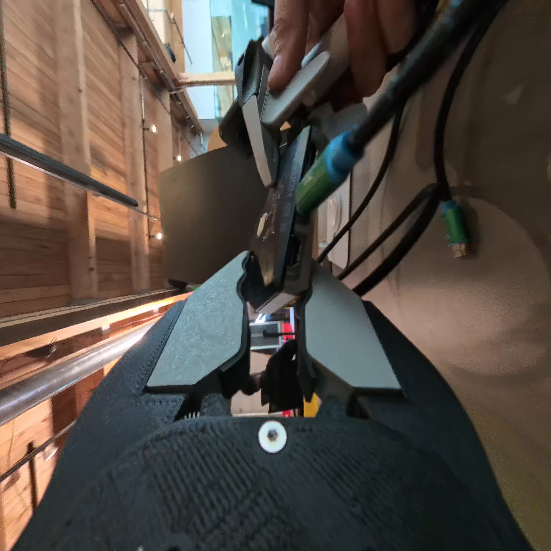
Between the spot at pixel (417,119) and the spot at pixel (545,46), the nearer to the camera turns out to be the spot at pixel (545,46).
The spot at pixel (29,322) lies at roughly 1.85 m from the camera.
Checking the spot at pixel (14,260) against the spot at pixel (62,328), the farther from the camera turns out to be the spot at pixel (14,260).
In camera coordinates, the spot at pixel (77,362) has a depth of 2.07 m.
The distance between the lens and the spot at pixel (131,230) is 4.10 m.
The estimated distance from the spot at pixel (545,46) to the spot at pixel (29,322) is 2.77 m.
